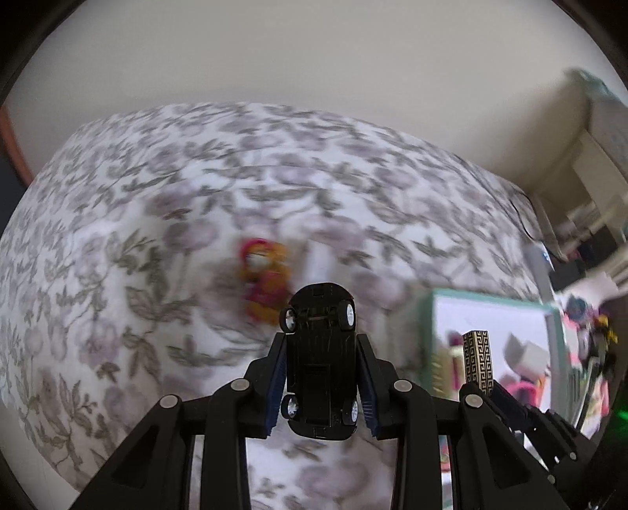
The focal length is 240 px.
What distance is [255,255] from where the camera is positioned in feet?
0.65

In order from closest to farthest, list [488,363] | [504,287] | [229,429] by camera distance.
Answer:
[229,429] → [488,363] → [504,287]

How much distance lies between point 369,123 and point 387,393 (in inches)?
18.05

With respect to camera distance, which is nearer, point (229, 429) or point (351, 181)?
point (229, 429)

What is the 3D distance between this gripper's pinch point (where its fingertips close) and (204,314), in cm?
12.9

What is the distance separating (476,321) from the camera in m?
0.24

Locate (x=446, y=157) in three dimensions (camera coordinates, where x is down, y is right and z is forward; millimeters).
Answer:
(-233, 252, 385)

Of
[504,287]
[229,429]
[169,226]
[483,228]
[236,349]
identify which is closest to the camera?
[229,429]

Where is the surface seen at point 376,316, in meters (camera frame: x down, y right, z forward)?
(0.040, 0.058, 0.230)

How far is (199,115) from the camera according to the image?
1.123 ft

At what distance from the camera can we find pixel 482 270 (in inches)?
10.99

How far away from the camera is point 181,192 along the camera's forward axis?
0.26 meters

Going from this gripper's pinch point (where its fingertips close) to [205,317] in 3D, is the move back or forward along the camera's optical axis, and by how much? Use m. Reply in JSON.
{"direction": "forward", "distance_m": 0.074}

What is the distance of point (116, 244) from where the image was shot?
21.6cm

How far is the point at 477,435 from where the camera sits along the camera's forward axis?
4.6 centimetres

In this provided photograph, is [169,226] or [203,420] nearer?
[203,420]

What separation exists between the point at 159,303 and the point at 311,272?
15.8cm

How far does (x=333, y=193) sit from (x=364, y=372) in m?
0.24

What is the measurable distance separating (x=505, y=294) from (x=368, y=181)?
258 mm

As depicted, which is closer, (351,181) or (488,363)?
(488,363)

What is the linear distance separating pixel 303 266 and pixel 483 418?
0.678ft

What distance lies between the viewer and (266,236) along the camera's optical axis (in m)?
0.25

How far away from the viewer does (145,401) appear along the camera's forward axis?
158mm

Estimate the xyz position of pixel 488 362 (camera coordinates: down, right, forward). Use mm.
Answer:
(69, 135, 148)

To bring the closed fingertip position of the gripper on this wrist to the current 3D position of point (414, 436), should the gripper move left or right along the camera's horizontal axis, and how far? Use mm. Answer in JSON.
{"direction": "right", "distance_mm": 26}

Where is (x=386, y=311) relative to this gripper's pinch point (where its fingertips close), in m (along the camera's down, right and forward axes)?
(0.001, 0.069, 0.104)

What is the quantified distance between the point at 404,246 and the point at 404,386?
0.22 metres
